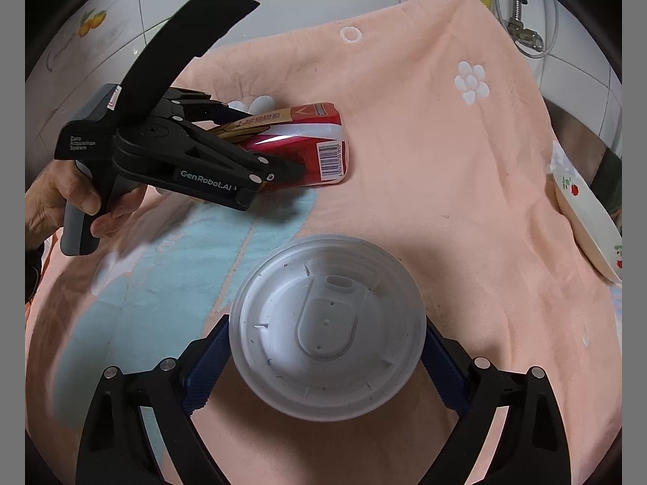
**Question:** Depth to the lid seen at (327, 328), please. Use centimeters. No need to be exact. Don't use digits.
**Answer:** Eleven centimetres

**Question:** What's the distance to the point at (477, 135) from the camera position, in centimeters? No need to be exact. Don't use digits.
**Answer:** Sixteen centimetres

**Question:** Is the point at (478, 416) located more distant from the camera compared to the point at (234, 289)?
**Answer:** No

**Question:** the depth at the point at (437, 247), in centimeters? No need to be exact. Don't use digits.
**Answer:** Fourteen centimetres

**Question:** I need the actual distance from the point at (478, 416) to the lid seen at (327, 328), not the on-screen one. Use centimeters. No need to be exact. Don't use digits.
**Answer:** Eight centimetres

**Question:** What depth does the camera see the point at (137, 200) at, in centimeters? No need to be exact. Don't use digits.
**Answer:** Twelve centimetres

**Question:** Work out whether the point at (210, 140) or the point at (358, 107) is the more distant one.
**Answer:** The point at (358, 107)

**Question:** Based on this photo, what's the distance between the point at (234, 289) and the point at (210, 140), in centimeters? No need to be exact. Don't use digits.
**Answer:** Nine centimetres

